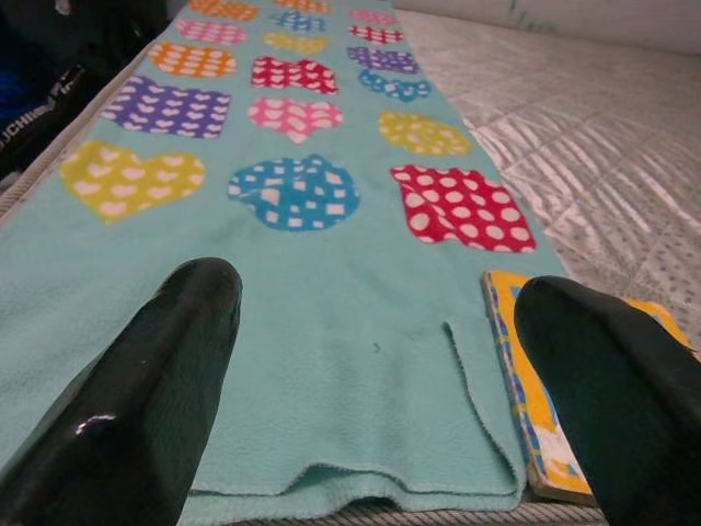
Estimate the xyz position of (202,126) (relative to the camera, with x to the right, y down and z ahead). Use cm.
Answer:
(-17.9, -16.2, 52.6)

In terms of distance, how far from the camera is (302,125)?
1.869 feet

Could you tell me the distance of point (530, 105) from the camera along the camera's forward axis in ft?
2.604

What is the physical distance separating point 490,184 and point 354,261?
0.779 feet

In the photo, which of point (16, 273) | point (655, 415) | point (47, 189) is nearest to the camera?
point (655, 415)

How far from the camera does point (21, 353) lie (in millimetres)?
260

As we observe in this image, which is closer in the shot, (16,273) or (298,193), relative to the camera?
(16,273)

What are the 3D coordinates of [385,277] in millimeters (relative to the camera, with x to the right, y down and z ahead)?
(27, 13, 367)

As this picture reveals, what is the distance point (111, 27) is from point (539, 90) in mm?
927

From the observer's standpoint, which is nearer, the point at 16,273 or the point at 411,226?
the point at 16,273

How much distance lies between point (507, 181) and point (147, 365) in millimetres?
557

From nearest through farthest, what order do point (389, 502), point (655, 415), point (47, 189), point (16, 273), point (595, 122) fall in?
1. point (655, 415)
2. point (389, 502)
3. point (16, 273)
4. point (47, 189)
5. point (595, 122)

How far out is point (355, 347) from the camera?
0.996 ft

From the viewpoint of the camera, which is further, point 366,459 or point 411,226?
point 411,226

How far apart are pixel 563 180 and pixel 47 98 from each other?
113.5 centimetres

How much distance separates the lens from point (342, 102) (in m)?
0.655

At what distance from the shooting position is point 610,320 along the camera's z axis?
0.074 meters

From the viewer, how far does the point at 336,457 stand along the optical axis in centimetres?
23.7

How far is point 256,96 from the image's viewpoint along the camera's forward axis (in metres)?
0.618

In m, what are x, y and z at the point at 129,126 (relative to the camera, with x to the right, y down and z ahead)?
(-0.248, -0.151, 0.491)

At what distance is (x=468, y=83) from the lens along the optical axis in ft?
2.771

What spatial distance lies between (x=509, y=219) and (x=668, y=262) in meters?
0.173

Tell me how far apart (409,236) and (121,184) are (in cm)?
27.2
